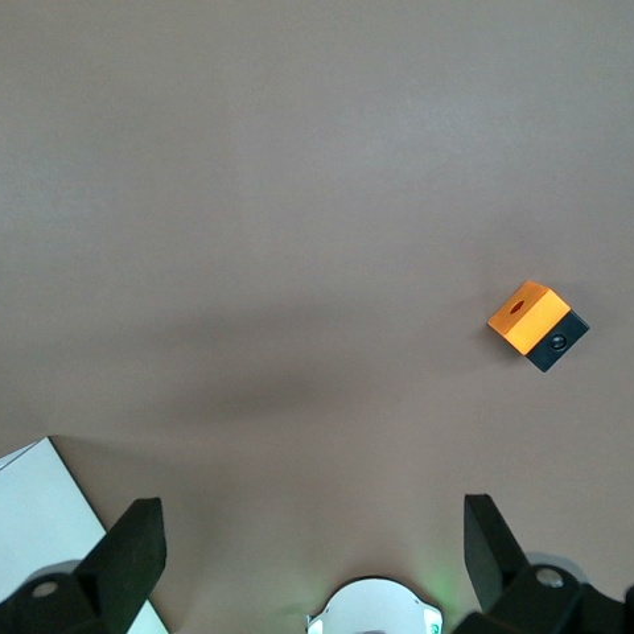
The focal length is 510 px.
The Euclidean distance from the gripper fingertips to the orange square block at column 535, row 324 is 0.445 m.
